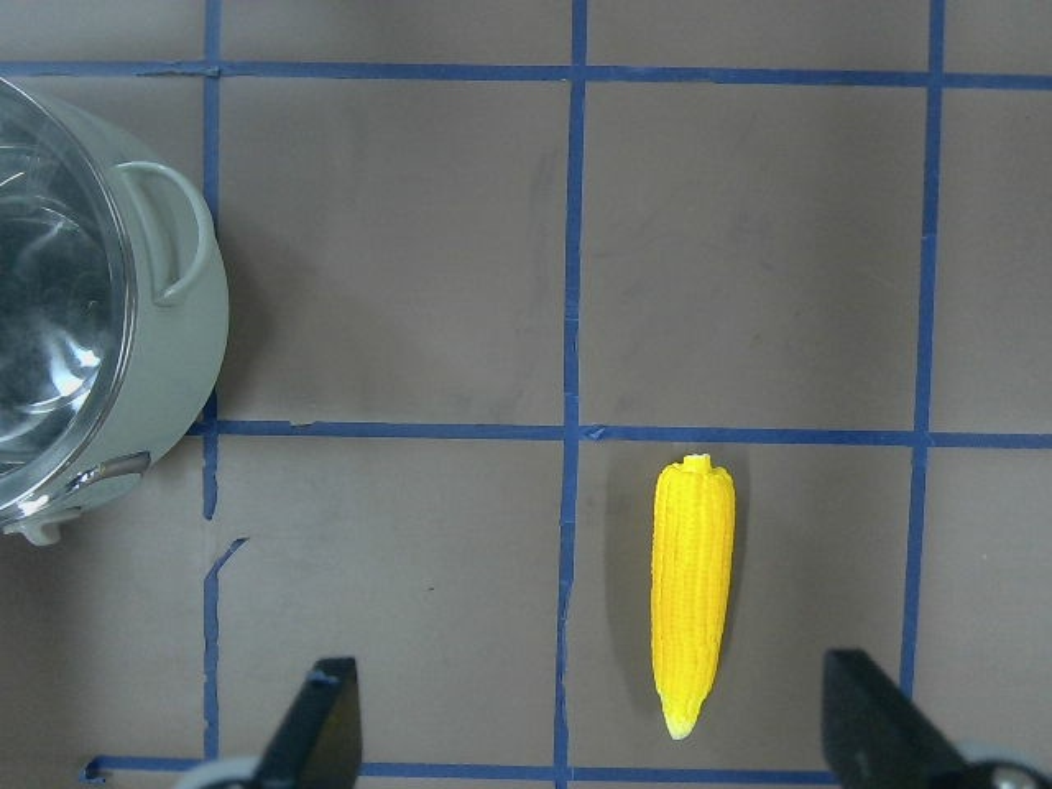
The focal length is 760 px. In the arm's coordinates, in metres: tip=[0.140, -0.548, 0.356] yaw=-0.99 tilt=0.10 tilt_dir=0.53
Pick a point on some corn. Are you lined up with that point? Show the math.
Corn: pixel (696, 492)
Where the gripper would land: (550, 482)
Offset right in the image: about 0.089 m
Offset up in the image: about -0.002 m
Image right, in the arm's axes = (cos(yaw), sin(yaw)) = (cos(-0.99), sin(-0.99)) = (0.549, -0.836)
Image up, in the arm's axes = (-sin(yaw), cos(yaw)) = (0.836, 0.549)
Move = offset right * image right + offset up * image up = 0.089 * (0.549, -0.836) + (-0.002) * (0.836, 0.549) = (0.047, -0.076) m
Goal = tip + move = (0.140, -0.548) + (0.047, -0.076) = (0.187, -0.624) m
Length of the move = sqrt(0.047^2 + (-0.076)^2) = 0.089 m
Lined up (within 0.02 m)? 0.089 >= 0.02, so no
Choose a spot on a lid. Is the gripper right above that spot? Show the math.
Lid: pixel (68, 304)
Where the gripper would land: (550, 482)
Offset right in the image: about -0.293 m
Offset up in the image: about 0.119 m
Image right, in the arm's axes = (cos(yaw), sin(yaw)) = (cos(-0.99), sin(-0.99)) = (0.549, -0.836)
Image up, in the arm's axes = (-sin(yaw), cos(yaw)) = (0.836, 0.549)
Move = offset right * image right + offset up * image up = -0.293 * (0.549, -0.836) + 0.119 * (0.836, 0.549) = (-0.061, 0.310) m
Goal = tip + move = (0.140, -0.548) + (-0.061, 0.310) = (0.079, -0.238) m
Length of the move = sqrt((-0.061)^2 + 0.310^2) = 0.316 m
Lined up (within 0.02 m)? 0.316 >= 0.02, so no
